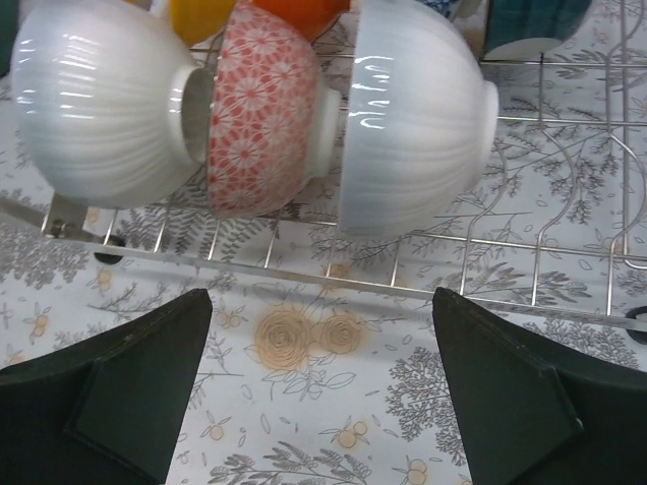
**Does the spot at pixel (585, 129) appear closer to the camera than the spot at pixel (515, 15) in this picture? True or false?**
False

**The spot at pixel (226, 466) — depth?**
Estimated at 0.262 metres.

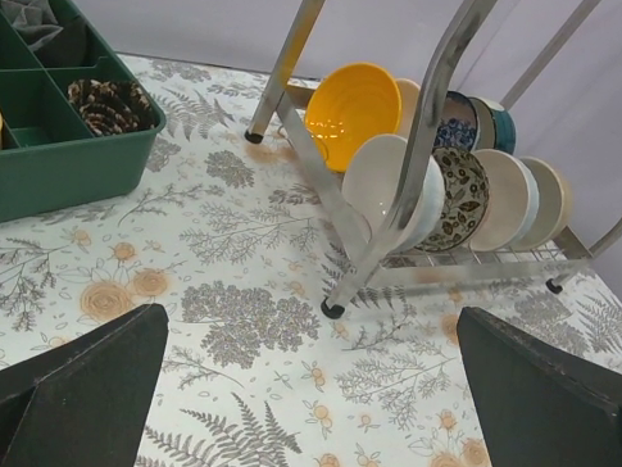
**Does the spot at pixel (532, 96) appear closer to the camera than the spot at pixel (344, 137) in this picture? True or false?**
False

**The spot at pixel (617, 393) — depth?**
Estimated at 0.080 metres.

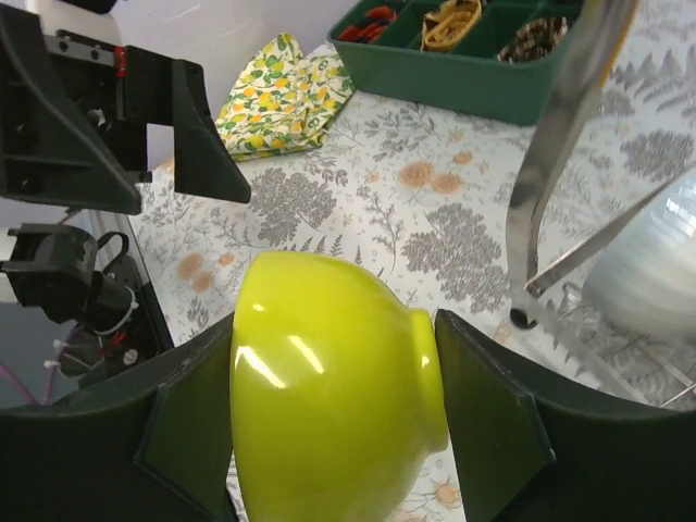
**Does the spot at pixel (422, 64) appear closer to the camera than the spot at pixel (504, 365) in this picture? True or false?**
False

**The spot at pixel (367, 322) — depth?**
Estimated at 0.131 metres.

